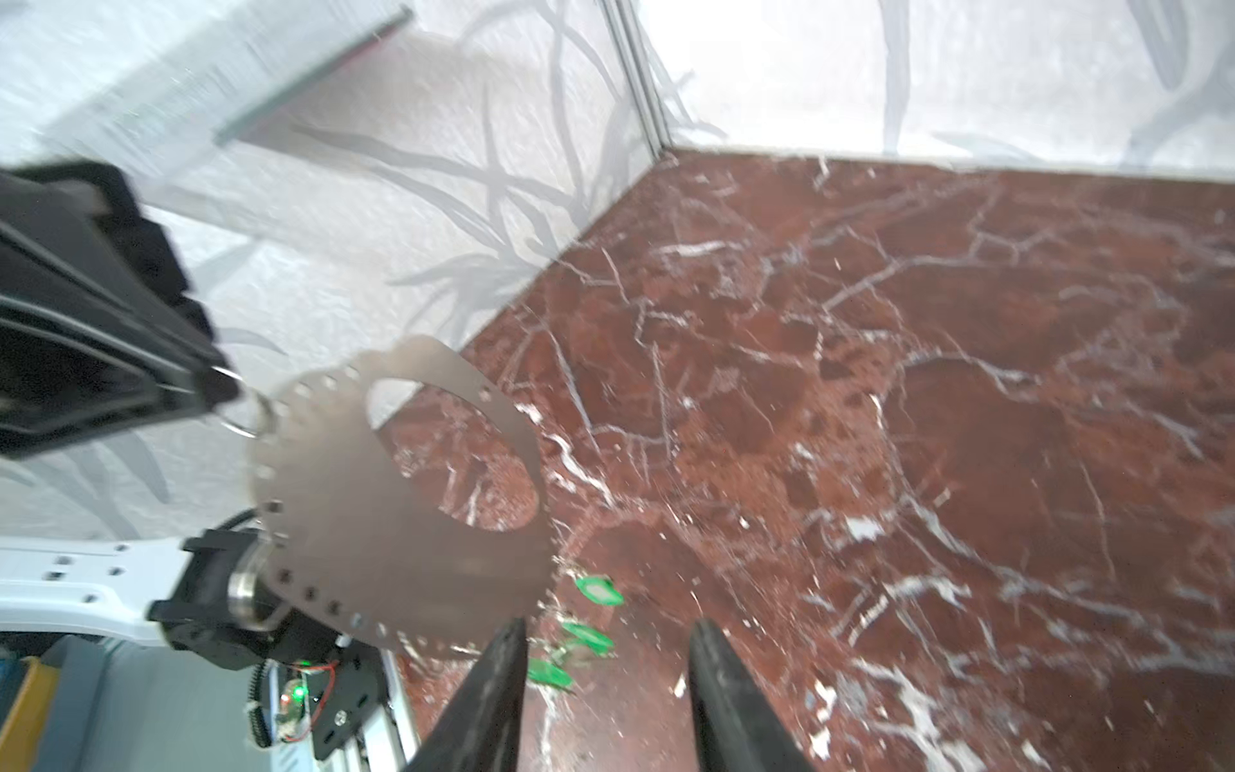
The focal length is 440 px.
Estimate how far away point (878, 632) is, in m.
0.261
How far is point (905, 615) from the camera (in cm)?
26.0
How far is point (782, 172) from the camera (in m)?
0.569
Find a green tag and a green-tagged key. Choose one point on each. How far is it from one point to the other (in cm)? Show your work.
Green tag: pixel (547, 673), depth ≈ 33.0 cm
Green-tagged key: pixel (598, 641), depth ≈ 32.8 cm
Difference across the image ≈ 4.6 cm
Depth difference = 33.0 - 32.8 = 0.2 cm
Straight-line distance = sqrt(difference across the image^2 + depth difference^2) = sqrt(4.6^2 + 0.2^2) = 4.6 cm
